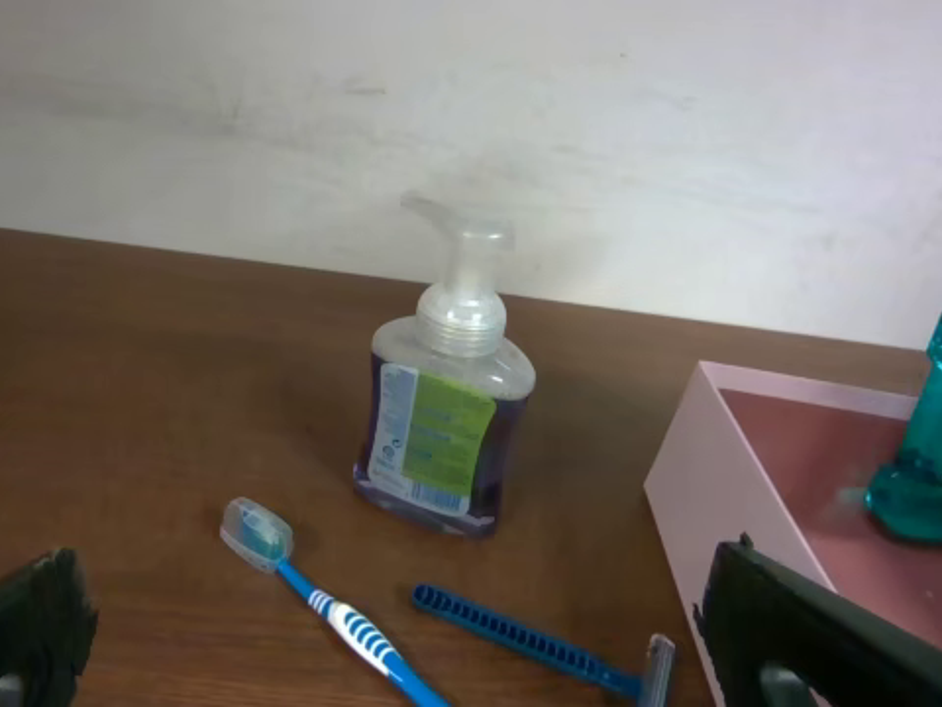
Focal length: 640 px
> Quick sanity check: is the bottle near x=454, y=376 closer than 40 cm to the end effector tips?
yes
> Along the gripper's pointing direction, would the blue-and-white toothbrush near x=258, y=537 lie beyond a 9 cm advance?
yes
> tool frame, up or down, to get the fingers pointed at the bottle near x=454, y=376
down
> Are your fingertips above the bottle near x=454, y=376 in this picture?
no
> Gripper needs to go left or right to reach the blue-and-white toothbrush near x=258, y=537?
left
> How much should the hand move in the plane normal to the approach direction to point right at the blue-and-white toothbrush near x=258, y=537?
6.8 cm left, 13.6 cm down
